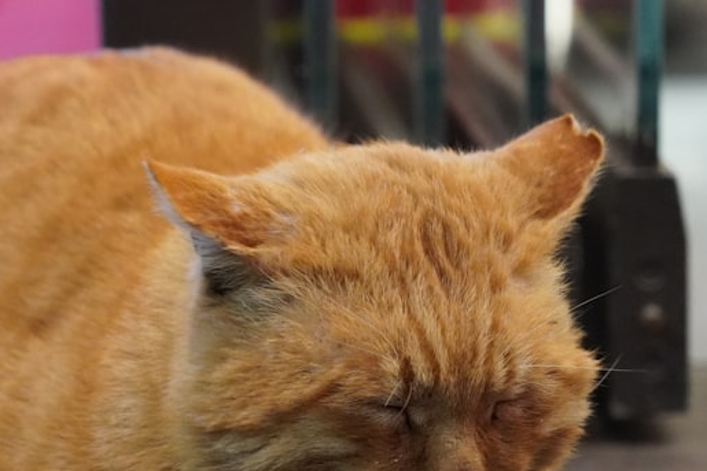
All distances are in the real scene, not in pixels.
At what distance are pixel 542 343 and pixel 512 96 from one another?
150 cm

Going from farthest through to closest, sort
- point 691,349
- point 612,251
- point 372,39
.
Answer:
point 372,39 > point 691,349 > point 612,251

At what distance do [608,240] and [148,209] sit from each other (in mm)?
795

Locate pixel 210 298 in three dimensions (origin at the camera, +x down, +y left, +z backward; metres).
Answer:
(0.06, 0.13, -1.45)

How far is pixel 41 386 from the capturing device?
1.69 metres

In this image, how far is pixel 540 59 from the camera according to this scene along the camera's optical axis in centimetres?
254

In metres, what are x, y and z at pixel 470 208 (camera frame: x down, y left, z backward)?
(-0.03, -0.11, -1.50)

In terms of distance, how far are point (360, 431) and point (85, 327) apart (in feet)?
1.48

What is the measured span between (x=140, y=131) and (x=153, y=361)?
0.43 meters

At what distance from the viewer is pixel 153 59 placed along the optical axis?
208cm

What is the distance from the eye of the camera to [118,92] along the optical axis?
6.55ft

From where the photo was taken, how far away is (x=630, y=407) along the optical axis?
91.2 inches

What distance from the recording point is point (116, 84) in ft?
6.60

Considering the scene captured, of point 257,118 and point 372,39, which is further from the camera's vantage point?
point 372,39

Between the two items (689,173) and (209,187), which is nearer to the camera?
(209,187)

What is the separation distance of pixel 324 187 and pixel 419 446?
0.27 m

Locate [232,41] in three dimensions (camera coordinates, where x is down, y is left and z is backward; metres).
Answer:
(-0.35, 0.22, -2.82)

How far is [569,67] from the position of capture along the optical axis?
3.19 metres

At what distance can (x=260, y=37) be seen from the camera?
9.27ft

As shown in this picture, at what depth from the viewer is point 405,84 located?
3.21 metres

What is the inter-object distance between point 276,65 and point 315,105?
0.78ft

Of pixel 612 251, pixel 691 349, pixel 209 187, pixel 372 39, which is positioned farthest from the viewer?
pixel 372 39
